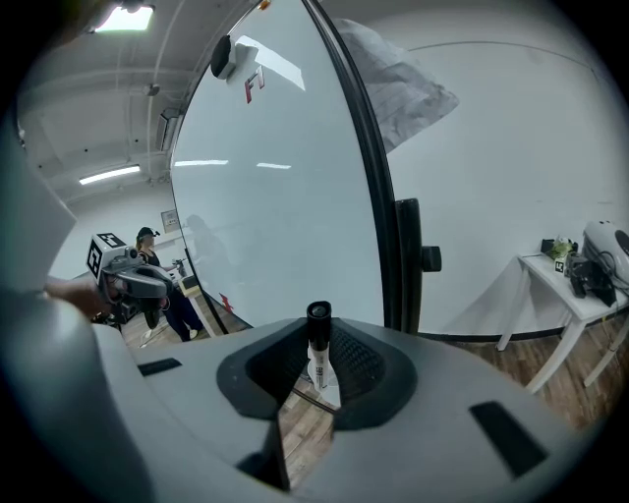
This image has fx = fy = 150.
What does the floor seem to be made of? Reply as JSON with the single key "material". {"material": "wood"}
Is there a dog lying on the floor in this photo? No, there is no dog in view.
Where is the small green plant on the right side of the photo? The green plant is on the white table, next to some black items.
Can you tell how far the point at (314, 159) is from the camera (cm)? It's about 15.2 cm away.
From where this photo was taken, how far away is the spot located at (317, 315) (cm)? Around 10.1 cm.
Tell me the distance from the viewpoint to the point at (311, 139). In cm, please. I'd estimate 14.7 cm.
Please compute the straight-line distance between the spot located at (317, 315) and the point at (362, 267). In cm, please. I'd say 8.4 cm.
